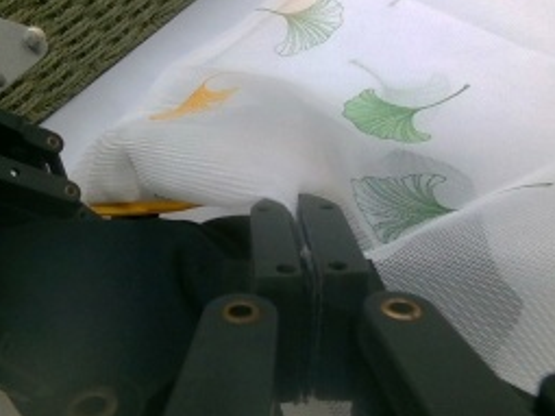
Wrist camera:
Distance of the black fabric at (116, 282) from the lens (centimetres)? About 15.2 cm.
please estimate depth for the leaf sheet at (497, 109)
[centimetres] About 22.1 cm.
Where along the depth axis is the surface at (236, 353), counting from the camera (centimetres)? About 6.3 cm.
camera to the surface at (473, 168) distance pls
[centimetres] About 21.0 cm.
